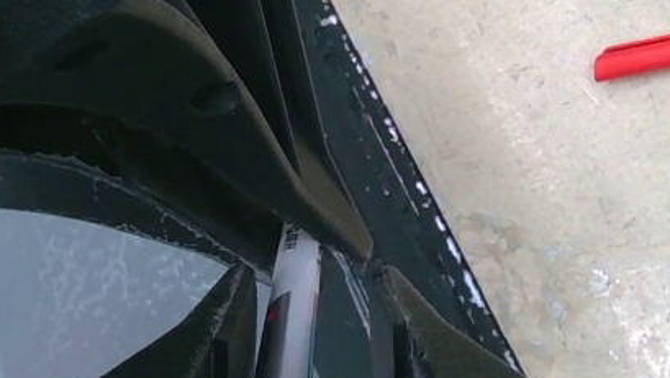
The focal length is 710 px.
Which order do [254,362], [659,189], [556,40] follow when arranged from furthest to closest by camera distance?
[556,40], [659,189], [254,362]

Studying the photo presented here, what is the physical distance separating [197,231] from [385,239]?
0.766ft

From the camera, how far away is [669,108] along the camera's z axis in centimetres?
29.3

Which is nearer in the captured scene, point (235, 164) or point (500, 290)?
point (235, 164)

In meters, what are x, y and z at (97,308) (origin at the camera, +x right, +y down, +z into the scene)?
(-0.181, 0.091, 0.535)

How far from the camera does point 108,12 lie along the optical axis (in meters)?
0.081

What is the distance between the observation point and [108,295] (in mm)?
527

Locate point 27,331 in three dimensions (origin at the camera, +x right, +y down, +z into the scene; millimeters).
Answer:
(-264, 122, 600)

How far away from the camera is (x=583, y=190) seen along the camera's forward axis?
31.5 cm

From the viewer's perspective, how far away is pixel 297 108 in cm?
16.5

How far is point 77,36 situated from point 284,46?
0.087 meters

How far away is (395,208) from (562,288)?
9.4cm

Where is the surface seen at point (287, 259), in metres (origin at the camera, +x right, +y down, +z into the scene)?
(-0.010, 0.015, 0.155)

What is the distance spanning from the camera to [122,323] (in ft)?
1.698

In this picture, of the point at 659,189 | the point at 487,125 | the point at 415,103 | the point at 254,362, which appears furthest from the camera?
the point at 415,103

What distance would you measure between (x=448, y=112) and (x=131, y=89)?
0.268 m

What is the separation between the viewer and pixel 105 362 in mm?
528

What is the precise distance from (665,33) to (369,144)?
15.2 cm

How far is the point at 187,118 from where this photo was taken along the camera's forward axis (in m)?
0.118

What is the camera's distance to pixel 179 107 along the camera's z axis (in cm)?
11.4

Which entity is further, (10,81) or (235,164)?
(235,164)

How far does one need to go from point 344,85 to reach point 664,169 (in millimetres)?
169

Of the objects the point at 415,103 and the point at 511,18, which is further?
the point at 415,103
